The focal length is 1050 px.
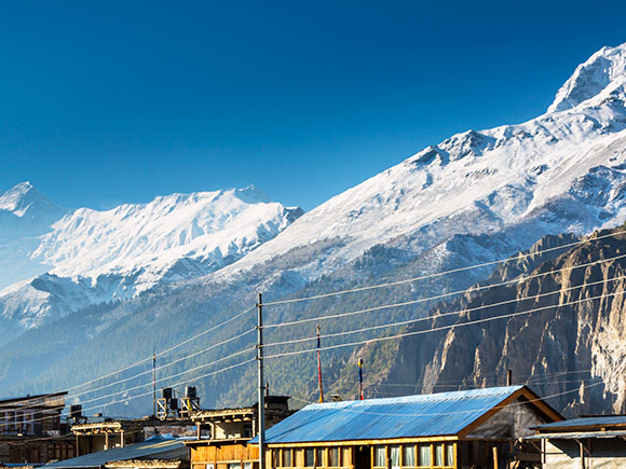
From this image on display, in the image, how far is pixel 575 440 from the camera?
41.3m

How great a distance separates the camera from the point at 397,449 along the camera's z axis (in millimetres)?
48360

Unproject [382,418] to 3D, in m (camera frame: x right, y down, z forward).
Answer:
(3.47, 9.21, 52.26)

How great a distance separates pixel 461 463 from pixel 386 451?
4.32 meters

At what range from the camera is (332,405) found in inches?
2336

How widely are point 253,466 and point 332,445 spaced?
25.1ft

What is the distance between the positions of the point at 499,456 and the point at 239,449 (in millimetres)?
16601

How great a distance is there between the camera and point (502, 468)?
156 ft

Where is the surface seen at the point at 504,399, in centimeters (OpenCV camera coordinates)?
(865, 747, 4728)

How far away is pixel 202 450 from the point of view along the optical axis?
61432mm

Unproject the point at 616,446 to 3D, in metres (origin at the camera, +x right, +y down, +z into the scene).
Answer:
(11.73, 8.21, 40.26)

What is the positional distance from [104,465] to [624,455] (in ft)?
122

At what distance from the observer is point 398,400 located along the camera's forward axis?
55440 millimetres

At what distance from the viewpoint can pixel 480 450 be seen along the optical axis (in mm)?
46664

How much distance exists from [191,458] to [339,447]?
14.8 metres

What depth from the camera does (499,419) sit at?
47.2 meters

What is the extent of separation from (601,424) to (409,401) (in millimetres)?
15908

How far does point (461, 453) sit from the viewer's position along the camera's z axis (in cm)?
4584
